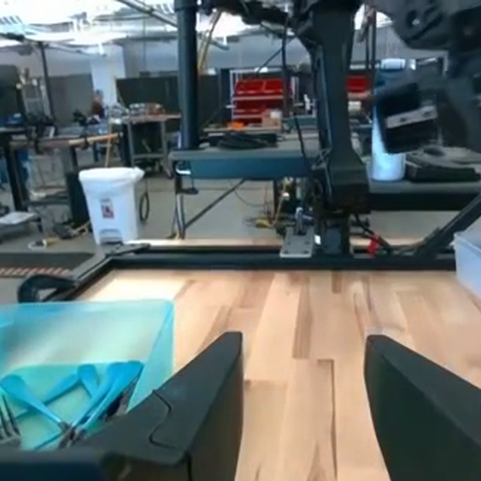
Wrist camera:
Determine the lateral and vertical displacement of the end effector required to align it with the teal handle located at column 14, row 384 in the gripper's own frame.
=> Left by 24.6 cm, then down by 19.8 cm
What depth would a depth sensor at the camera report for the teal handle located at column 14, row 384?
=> 44.8 cm
